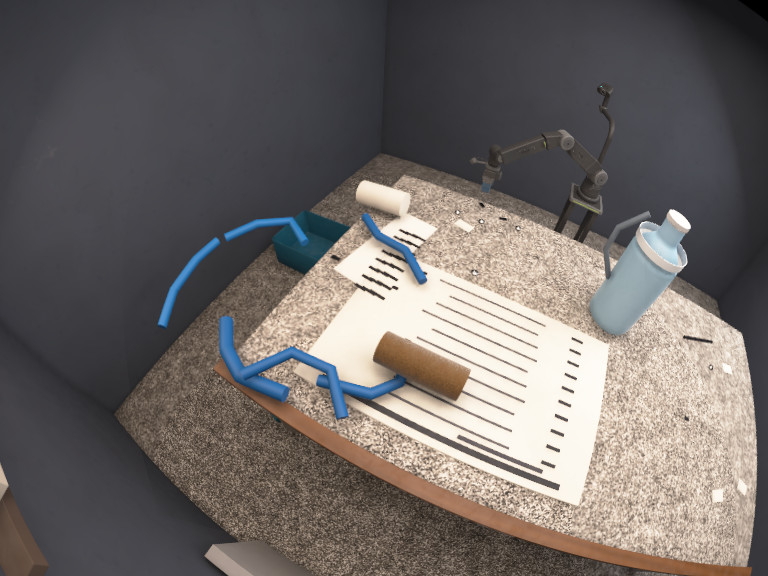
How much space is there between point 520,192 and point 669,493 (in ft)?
9.203

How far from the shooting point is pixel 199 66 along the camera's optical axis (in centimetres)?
121.0

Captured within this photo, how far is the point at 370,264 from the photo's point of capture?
49.48 inches

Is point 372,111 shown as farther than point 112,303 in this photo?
Yes

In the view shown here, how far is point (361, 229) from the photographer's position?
4.570 ft

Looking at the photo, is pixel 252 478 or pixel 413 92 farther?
pixel 413 92

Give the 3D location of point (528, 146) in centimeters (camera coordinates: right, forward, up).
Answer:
(61.4, 123.5, 60.2)

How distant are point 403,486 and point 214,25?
205.5 cm

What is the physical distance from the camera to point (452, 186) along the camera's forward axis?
10.017ft

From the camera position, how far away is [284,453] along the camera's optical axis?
148.6 cm

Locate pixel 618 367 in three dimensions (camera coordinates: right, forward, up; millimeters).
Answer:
(867, 994, -294)

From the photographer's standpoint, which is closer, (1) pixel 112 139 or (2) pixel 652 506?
(2) pixel 652 506

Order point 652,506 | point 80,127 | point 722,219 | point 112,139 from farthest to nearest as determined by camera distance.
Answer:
point 722,219 > point 112,139 > point 80,127 > point 652,506

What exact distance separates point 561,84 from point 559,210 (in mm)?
1211

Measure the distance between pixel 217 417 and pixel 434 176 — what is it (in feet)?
9.168

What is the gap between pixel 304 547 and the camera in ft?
3.890

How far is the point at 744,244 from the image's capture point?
1.782 m

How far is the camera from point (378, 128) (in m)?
3.139

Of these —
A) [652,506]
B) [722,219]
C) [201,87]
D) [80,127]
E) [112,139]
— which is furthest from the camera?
[722,219]

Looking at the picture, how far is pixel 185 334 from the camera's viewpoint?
1.887 meters

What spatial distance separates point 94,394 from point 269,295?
1.319 meters

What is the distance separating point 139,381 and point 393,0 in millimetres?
3523

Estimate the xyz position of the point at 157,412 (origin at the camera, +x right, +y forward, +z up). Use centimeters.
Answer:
(-132.2, 153.3, -72.6)
